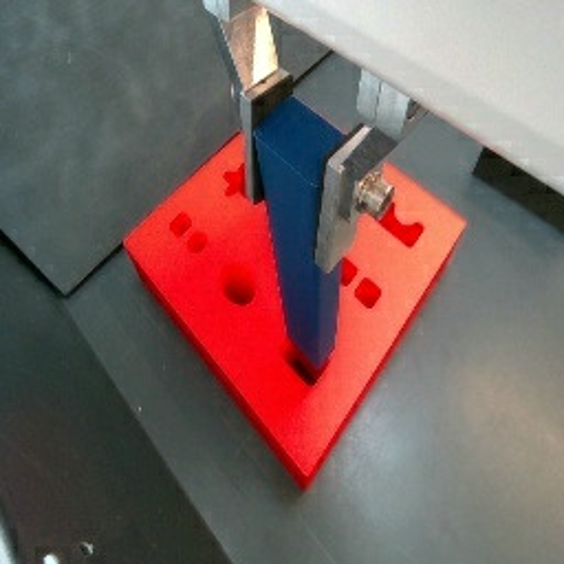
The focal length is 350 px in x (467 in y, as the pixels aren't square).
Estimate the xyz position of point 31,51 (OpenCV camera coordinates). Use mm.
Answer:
(-233, -167, 327)

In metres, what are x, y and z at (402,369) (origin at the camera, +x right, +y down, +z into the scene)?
(0.115, 0.058, 0.313)

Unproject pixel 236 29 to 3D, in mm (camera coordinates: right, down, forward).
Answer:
(-13, -66, 119)

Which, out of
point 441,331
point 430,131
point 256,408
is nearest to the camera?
point 256,408

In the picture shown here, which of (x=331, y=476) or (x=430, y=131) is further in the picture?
(x=430, y=131)

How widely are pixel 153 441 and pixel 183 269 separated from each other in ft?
0.375

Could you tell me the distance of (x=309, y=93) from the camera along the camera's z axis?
0.488m

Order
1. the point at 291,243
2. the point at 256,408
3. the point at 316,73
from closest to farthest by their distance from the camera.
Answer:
1. the point at 291,243
2. the point at 256,408
3. the point at 316,73

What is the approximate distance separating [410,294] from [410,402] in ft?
0.237

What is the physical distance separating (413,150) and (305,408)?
1.002 feet

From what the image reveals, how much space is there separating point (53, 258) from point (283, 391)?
0.257 meters

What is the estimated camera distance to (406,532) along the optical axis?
260mm

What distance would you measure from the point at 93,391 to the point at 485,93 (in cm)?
30.0

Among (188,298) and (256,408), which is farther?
(188,298)

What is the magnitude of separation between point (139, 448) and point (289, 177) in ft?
0.732

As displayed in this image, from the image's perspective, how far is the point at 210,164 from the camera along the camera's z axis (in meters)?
0.361

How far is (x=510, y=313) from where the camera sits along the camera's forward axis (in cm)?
33.3

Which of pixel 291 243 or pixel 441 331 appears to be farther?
pixel 441 331

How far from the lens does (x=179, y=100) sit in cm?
40.4

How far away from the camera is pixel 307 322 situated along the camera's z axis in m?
0.207

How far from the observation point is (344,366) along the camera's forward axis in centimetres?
26.5

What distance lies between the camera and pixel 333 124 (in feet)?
1.506

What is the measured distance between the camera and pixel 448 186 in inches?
15.95
